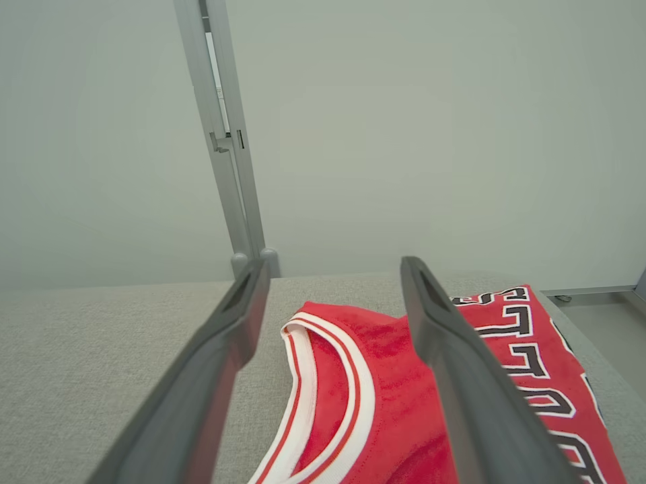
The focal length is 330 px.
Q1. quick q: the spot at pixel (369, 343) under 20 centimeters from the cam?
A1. nope

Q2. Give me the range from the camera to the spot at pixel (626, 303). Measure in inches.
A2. 32.2 inches

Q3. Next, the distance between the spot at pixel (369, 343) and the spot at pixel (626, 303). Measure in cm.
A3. 93.3 centimeters

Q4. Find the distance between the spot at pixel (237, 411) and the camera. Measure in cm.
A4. 25.8 centimeters

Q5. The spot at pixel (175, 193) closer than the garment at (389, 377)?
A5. nope

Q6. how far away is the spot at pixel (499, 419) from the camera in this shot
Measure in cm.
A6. 6.0 centimeters

